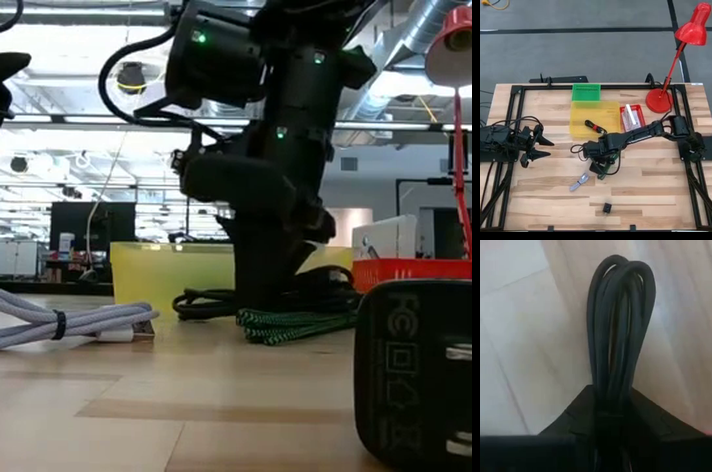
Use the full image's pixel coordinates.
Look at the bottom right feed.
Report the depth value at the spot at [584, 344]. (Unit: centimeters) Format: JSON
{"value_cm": 10.7}
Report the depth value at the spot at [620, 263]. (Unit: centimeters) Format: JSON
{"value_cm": 10.0}
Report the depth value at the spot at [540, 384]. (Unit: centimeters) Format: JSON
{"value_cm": 11.0}
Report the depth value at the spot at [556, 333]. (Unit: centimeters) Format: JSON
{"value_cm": 10.7}
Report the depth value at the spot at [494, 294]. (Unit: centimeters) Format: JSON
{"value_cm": 10.5}
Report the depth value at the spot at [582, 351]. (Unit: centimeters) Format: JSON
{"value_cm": 10.8}
